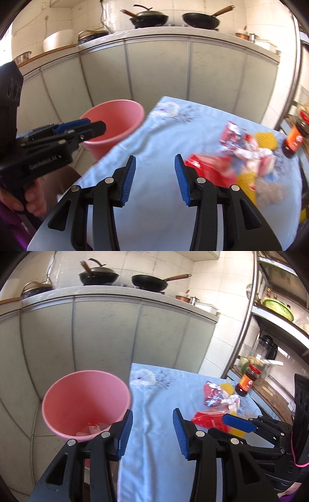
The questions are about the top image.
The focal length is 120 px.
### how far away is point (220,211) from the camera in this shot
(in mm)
137 mm

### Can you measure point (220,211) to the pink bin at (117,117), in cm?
44.1 cm

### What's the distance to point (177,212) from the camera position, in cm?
14.9 cm

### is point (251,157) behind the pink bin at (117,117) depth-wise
no

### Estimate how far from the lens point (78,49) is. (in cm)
59.5 cm

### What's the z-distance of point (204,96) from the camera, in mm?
764 mm

